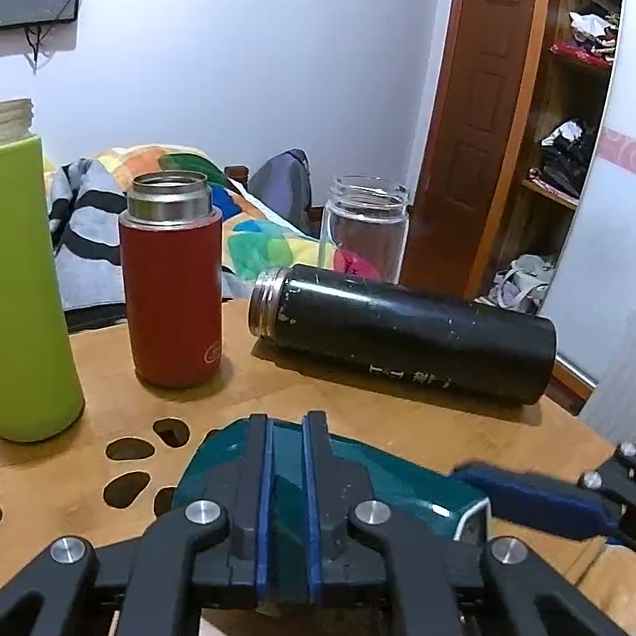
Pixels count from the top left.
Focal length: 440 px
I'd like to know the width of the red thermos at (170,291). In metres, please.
About 0.057 m, judging by the image.
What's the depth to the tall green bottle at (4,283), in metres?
Close to 0.174 m.
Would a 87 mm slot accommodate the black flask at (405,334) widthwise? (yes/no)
Yes.
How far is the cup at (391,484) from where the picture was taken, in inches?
The depth is 4.4 in.
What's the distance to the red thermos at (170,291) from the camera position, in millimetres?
Looks like 239 mm.
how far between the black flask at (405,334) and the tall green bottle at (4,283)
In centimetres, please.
Estimated: 22.8 cm.
